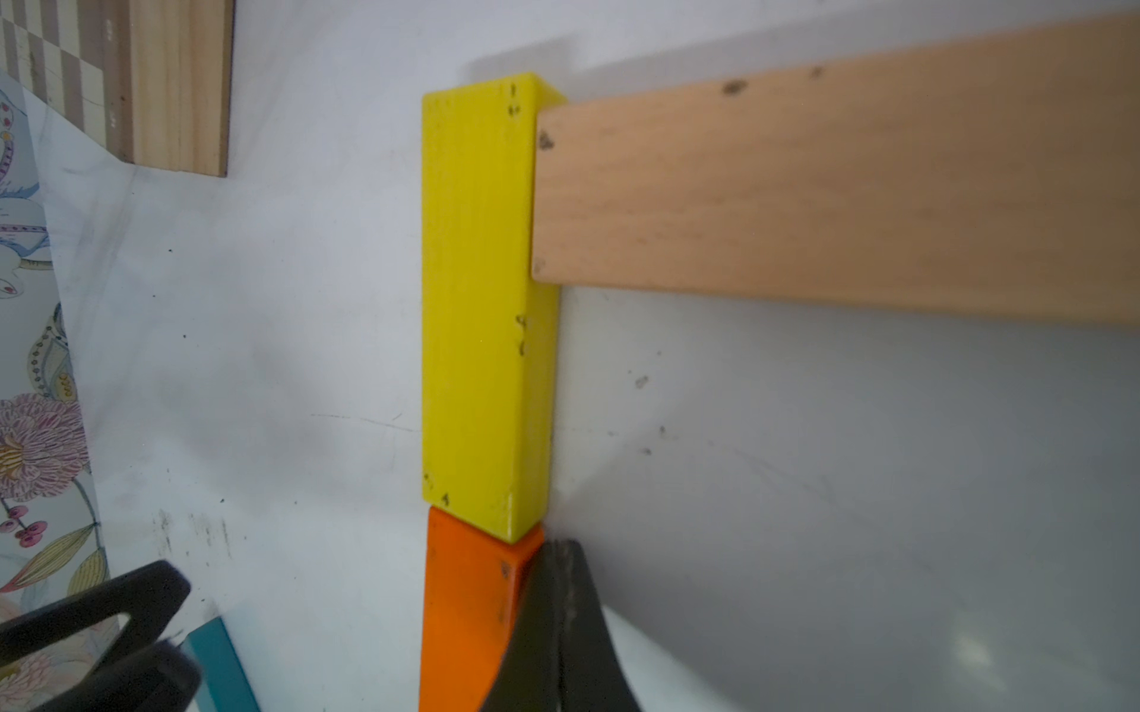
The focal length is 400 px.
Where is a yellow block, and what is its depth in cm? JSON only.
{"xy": [488, 310], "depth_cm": 8.0}
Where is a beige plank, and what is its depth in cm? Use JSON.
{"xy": [928, 176], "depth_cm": 4.7}
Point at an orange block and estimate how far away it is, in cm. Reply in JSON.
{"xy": [477, 567], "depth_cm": 9.0}
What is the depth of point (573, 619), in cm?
7.2
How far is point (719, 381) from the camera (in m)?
0.075
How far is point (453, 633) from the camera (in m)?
0.097
